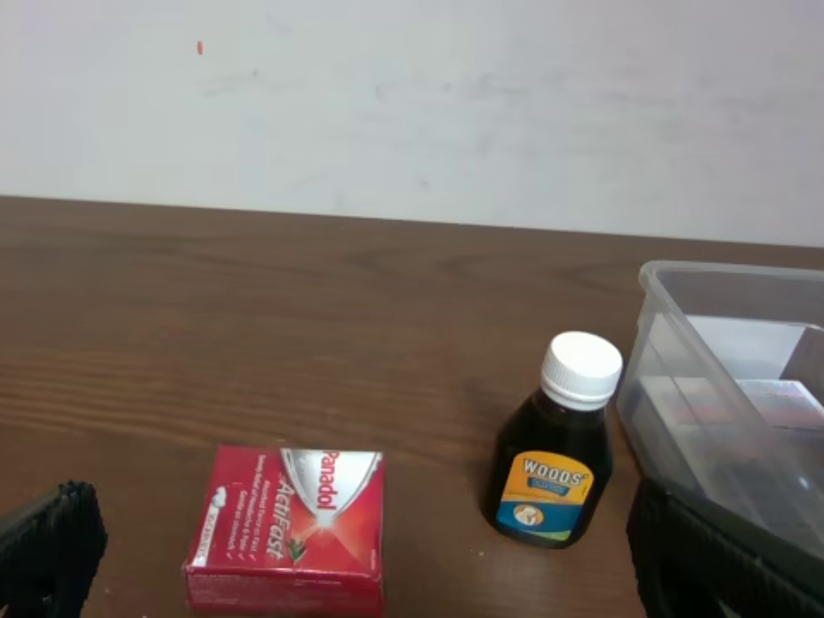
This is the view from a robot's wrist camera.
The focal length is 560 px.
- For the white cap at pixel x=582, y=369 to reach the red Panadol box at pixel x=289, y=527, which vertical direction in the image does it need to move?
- Down.
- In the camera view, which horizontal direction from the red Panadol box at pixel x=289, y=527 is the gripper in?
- Right.
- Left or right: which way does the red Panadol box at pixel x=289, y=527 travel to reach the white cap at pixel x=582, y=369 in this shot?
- Right.
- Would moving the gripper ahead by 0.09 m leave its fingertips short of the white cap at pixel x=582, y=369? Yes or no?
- Yes.
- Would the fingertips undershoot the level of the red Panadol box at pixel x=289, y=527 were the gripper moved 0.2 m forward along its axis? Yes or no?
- No.
